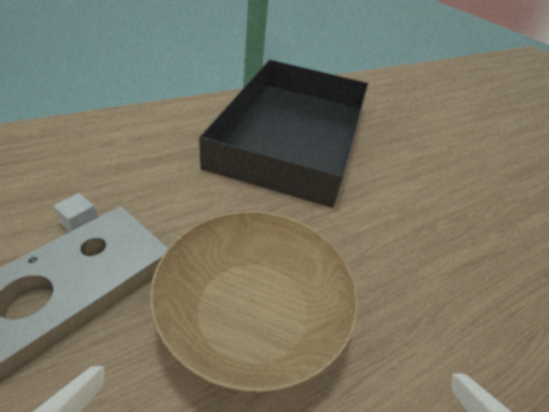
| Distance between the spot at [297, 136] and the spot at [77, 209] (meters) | 0.32 |
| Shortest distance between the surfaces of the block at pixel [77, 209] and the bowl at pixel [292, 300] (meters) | 0.11 |
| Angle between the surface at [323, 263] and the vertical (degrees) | 37 |
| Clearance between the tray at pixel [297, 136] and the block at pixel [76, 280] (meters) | 0.12 |
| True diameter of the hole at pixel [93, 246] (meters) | 0.02 |
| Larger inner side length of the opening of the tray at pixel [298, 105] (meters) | 0.27 |
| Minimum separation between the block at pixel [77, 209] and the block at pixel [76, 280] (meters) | 0.01 |
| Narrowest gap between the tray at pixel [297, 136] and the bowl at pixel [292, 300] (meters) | 0.08 |
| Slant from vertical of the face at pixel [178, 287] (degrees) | 44 |
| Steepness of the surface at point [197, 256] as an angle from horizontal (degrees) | 47 |
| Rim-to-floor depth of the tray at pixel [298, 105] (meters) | 0.05 |
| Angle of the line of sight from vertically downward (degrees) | 47 |
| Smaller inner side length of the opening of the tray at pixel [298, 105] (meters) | 0.17 |
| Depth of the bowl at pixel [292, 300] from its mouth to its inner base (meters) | 0.04 |
